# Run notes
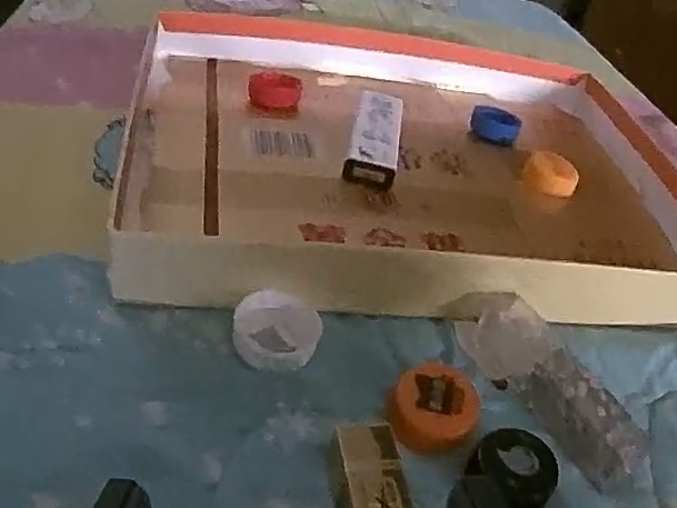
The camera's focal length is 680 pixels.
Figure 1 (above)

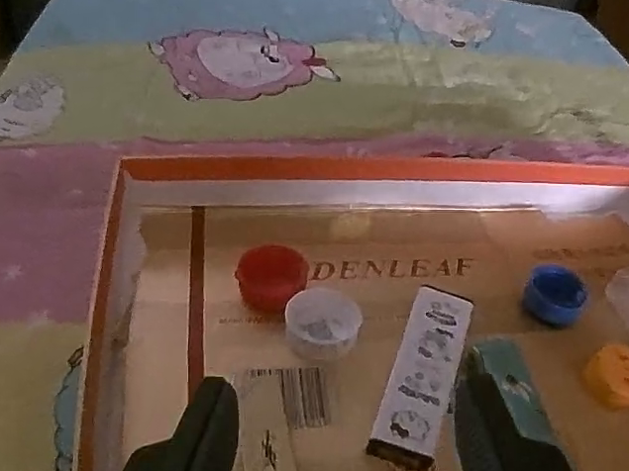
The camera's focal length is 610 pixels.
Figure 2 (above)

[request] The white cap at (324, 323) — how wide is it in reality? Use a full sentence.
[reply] The true width of the white cap at (324, 323) is 3.1 cm.
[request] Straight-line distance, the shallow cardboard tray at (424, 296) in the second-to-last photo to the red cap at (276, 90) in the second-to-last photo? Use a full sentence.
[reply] The distance of the shallow cardboard tray at (424, 296) in the second-to-last photo from the red cap at (276, 90) in the second-to-last photo is about 16.5 cm.
